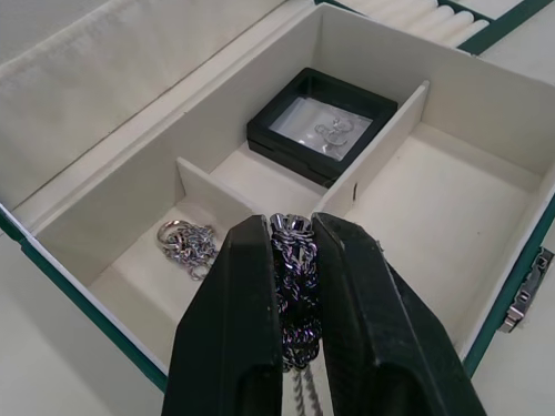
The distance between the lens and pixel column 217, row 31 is 26.0 centimetres.
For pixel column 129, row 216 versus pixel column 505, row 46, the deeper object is pixel column 505, row 46.
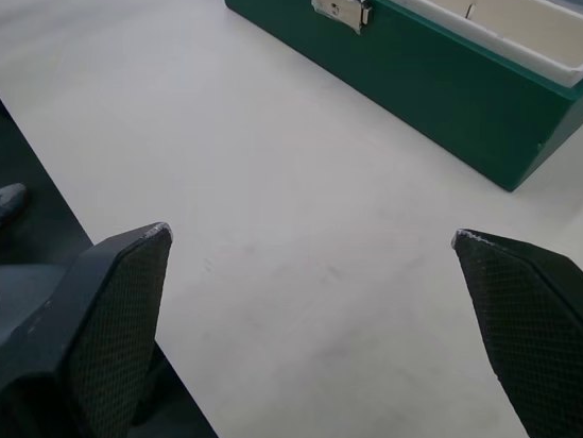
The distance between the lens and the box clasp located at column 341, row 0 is 20.0 centimetres.
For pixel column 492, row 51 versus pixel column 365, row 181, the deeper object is pixel column 365, row 181.
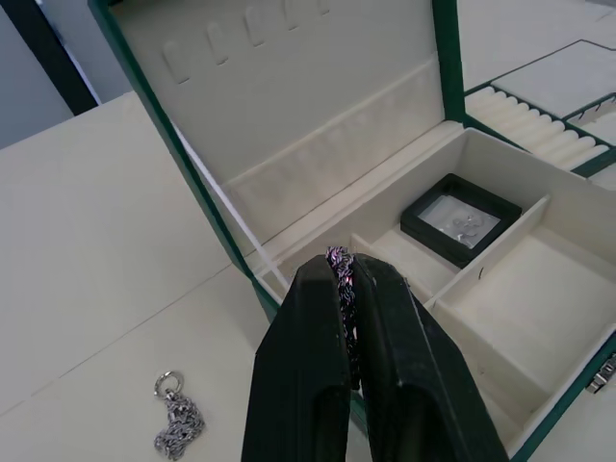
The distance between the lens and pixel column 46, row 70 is 95.4 centimetres.
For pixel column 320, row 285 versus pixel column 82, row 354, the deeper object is pixel column 82, row 354.
